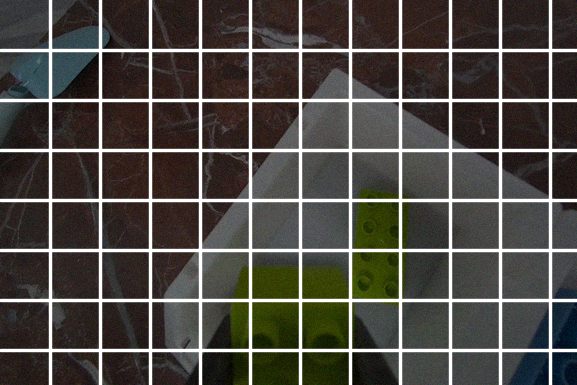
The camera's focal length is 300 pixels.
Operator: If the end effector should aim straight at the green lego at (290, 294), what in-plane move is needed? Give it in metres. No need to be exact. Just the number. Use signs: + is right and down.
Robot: +0.00, -0.02
